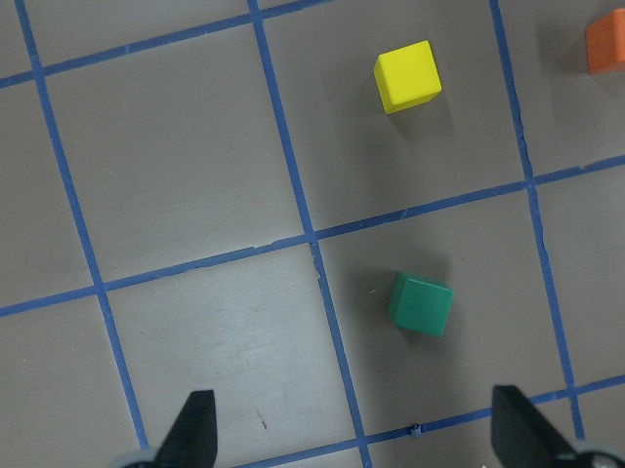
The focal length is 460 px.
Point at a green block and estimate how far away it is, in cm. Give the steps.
Pixel: (420, 306)
Opposite edges: (413, 330), (427, 279)
Size in pixels = √((427 − 413)² + (330 − 279)²) = 53 px
Physical size ≈ 5.2 cm
Depth = focal length × physical size ÷ size in pixels = 460 × 5.2 ÷ 53 = 45.1 cm
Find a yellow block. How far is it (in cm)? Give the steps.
Pixel: (406, 73)
Opposite edges: (378, 86), (436, 68)
Size in pixels = √((436 − 378)² + (86 − 68)²) = 61 px
Physical size ≈ 5.7 cm
Depth = focal length × physical size ÷ size in pixels = 460 × 5.7 ÷ 61 = 43.0 cm
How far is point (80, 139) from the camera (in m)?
0.479
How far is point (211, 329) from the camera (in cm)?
50.6
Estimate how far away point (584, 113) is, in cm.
47.3
